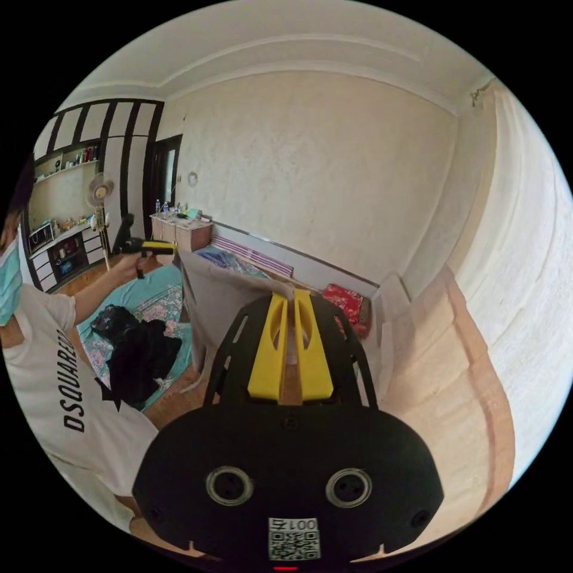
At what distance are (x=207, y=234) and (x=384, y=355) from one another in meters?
2.711

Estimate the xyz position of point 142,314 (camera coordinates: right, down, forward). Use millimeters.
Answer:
(-1294, 209, 1147)

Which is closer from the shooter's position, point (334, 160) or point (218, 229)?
point (334, 160)

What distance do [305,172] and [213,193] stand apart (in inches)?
55.60

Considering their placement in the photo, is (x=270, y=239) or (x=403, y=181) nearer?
(x=403, y=181)

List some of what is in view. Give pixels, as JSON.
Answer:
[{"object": "shirt", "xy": [218, 298]}]

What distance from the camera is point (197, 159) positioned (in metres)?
1.921

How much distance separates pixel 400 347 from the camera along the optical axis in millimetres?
922

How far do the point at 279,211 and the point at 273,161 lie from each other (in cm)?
62.9

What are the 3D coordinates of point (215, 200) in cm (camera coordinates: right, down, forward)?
(-108.9, -135.1, 217.0)

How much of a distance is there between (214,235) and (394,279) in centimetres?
260.9

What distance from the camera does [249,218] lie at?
83.53 inches

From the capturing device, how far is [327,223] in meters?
1.785

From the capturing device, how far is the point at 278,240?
2.121 meters

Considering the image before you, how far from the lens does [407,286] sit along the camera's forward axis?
4.751 feet

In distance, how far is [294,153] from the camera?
1.508 metres

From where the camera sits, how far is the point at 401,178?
123.7 centimetres
